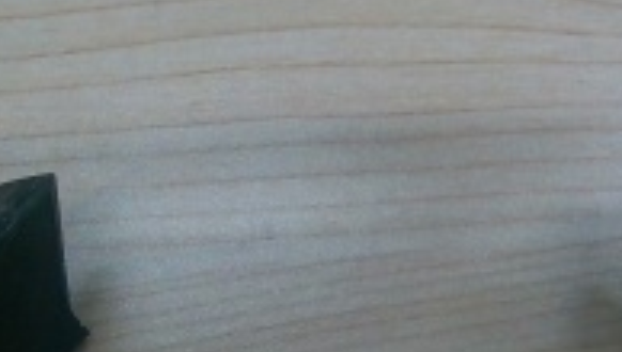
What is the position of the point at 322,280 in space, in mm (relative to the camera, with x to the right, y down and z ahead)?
(2, 15, 102)

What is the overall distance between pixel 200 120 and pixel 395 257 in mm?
38

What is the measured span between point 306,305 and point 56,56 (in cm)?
6.1

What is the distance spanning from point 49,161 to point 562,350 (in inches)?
3.23

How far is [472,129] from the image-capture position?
0.374 ft

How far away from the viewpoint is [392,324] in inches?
3.89

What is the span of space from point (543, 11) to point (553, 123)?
2.3 centimetres

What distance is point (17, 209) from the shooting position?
7.3cm

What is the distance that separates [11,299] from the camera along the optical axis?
7.0 centimetres

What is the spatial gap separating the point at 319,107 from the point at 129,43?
35 millimetres

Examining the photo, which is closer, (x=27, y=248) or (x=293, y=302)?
(x=27, y=248)

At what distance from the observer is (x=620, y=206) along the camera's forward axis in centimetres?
10.8

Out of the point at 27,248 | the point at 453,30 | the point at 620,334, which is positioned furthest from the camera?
the point at 453,30

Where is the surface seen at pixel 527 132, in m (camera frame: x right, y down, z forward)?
(0.035, -0.007, 0.114)

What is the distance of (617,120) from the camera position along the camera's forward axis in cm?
11.6

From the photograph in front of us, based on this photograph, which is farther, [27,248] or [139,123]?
[139,123]

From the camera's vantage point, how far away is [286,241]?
0.104m

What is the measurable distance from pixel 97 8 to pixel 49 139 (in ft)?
0.088

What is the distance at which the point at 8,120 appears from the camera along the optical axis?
0.368 ft

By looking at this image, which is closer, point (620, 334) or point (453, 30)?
point (620, 334)

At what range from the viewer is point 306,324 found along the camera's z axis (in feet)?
0.323

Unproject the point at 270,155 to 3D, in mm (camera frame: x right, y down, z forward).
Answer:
(-6, -3, 111)

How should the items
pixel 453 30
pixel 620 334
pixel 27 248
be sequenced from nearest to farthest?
pixel 27 248, pixel 620 334, pixel 453 30
